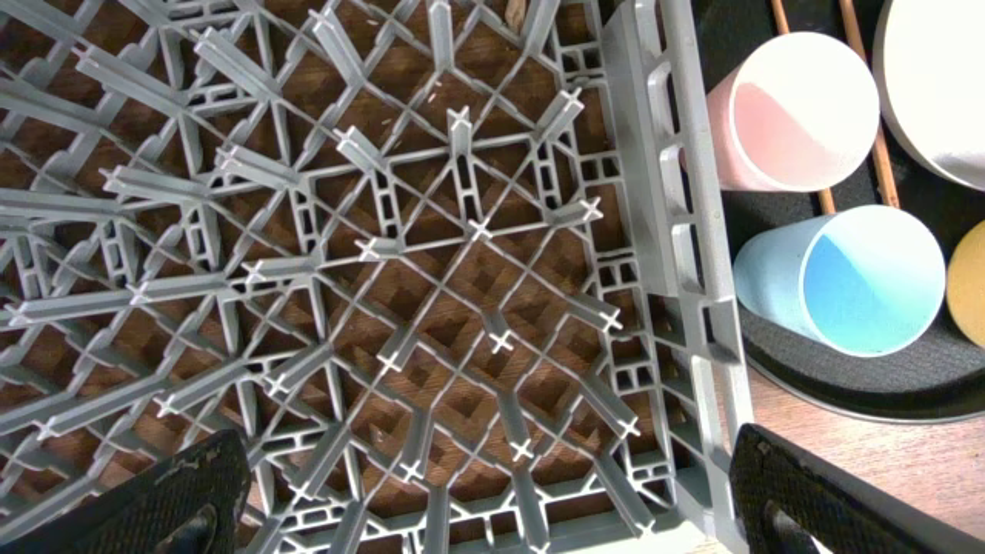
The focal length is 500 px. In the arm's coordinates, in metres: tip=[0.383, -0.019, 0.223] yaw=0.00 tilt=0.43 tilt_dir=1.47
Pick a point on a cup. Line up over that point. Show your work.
Cup: pixel (839, 274)
Going straight down, the gripper lands at: (476, 320)
Error right in the picture ≈ 0.217 m
Error up in the picture ≈ 0.032 m
Picture right, in the arm's axes = (cos(yaw), sin(yaw)) = (cos(0.00), sin(0.00)) = (1.000, 0.000)
Picture up, in the arm's axes = (-sin(yaw), cos(yaw)) = (0.000, 1.000)
Move = error right * picture right + error up * picture up = 0.217 * (1.000, 0.000) + 0.032 * (0.000, 1.000) = (0.217, 0.032) m
Goal = tip + move = (0.383, -0.019) + (0.217, 0.032) = (0.600, 0.013) m
Distance to move = sqrt(0.217^2 + 0.032^2) = 0.219 m
Already lined up (within 0.02 m)? 0.219 >= 0.02, so no
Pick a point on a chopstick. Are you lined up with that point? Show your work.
Chopstick: pixel (884, 177)
Going straight down, the gripper lands at: (476, 320)
Error right in the picture ≈ 0.271 m
Error up in the picture ≈ 0.096 m
Picture right, in the arm's axes = (cos(yaw), sin(yaw)) = (cos(0.00), sin(0.00)) = (1.000, 0.000)
Picture up, in the arm's axes = (-sin(yaw), cos(yaw)) = (0.000, 1.000)
Move = error right * picture right + error up * picture up = 0.271 * (1.000, 0.000) + 0.096 * (0.000, 1.000) = (0.271, 0.096) m
Goal = tip + move = (0.383, -0.019) + (0.271, 0.096) = (0.654, 0.077) m
Distance to move = sqrt(0.271^2 + 0.096^2) = 0.288 m
Lined up (within 0.02 m)? 0.288 >= 0.02, so no
